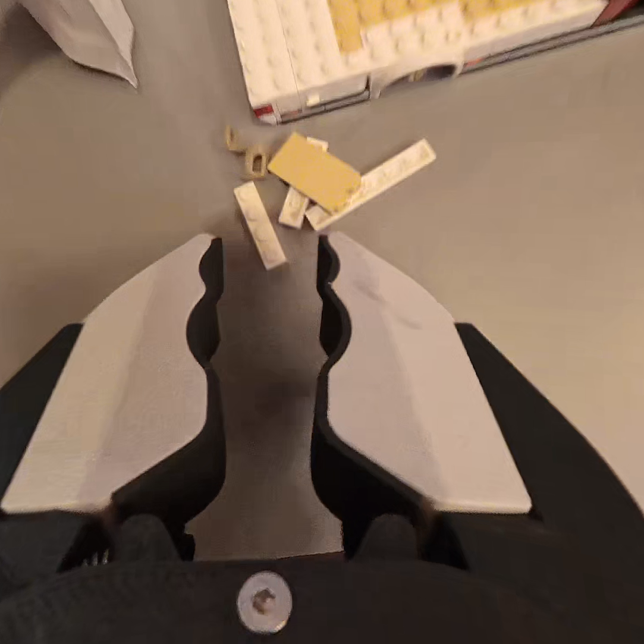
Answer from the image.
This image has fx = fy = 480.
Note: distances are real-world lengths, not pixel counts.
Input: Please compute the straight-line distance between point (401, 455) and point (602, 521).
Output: 2.5 centimeters.
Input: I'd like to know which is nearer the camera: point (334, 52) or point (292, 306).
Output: Point (334, 52).
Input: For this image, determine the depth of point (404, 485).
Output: 6.9 centimeters.
